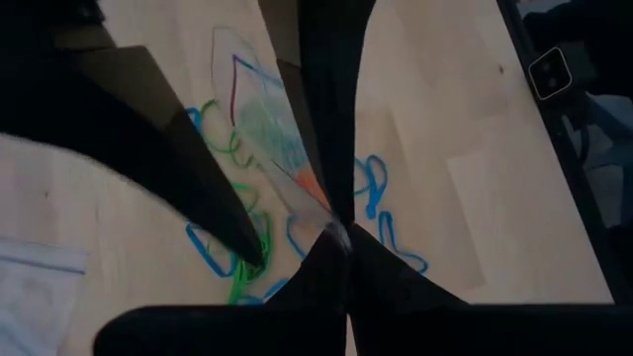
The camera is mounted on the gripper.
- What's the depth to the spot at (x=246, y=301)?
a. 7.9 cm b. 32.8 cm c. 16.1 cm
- b
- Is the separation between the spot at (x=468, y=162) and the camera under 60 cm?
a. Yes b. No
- a
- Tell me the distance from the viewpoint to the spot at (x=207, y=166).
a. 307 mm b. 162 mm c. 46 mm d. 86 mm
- d
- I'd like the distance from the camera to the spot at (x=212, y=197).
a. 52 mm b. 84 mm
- b
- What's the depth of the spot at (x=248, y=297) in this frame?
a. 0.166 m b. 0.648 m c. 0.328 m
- c
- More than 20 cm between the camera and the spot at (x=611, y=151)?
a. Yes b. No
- a
